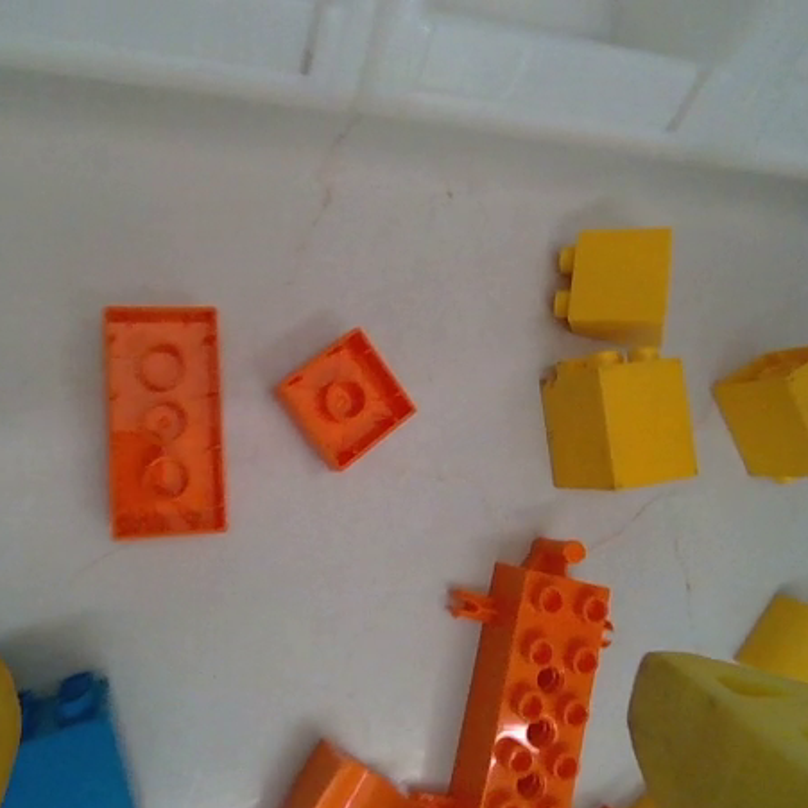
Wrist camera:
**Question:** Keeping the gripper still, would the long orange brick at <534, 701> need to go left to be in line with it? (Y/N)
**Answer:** Y

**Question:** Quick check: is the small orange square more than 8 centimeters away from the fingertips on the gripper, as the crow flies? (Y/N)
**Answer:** Y

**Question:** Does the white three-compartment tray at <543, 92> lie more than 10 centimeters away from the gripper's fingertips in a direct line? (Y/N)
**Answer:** Y

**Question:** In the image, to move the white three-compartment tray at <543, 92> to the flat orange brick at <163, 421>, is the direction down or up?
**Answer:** down

